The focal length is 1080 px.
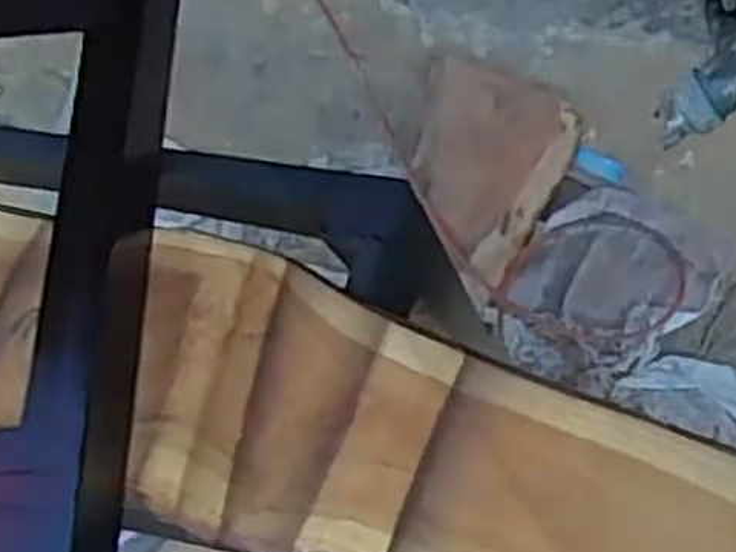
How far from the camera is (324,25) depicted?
1748 mm

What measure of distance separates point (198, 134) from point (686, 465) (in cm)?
136.4

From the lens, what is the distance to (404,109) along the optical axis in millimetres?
1666

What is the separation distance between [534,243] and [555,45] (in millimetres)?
322

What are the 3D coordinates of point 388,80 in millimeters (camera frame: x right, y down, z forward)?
(35, -299, 1671)

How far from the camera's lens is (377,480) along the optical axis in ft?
2.047

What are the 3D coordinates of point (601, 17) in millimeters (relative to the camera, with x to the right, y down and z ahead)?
(352, -392, 1599)

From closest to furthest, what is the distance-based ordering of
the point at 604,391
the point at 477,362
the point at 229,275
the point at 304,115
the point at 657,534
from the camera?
the point at 657,534 → the point at 477,362 → the point at 229,275 → the point at 604,391 → the point at 304,115

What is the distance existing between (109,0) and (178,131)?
3.401 ft

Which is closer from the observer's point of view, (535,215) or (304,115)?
(535,215)

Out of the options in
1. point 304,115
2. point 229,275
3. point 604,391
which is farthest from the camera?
point 304,115

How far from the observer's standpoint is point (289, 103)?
1.789 meters

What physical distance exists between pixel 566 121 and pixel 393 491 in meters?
1.025

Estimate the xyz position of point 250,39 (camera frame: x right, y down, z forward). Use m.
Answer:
(-0.179, -0.375, 1.775)

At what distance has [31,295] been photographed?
0.727 m

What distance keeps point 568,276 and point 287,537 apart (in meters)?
0.935

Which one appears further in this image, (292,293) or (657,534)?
(292,293)

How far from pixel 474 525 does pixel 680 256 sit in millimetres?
962

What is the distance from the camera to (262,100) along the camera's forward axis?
1793 millimetres

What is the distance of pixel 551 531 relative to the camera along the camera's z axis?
23.12 inches

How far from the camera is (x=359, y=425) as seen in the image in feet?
2.111

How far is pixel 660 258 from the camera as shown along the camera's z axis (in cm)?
147.2

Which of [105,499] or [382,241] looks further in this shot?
[382,241]
